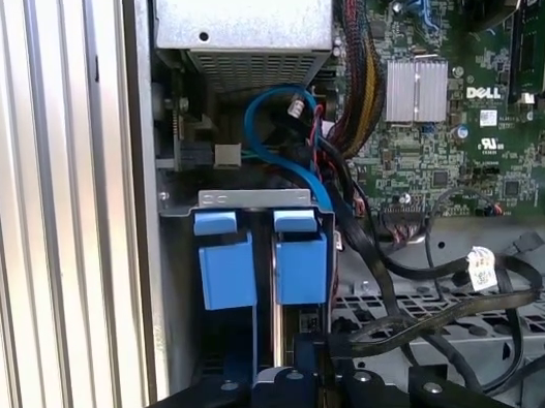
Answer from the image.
Prompt: distance from camera to the spot at column 3, row 24 (cm)?
Response: 29.7

Prompt: Is there a green circuit board in view? Answer yes or no.
Response: Yes

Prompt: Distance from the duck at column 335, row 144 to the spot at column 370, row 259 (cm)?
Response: No duck in view

Prompt: Do you have the white tag in sight? Answer yes or no.
Response: Yes

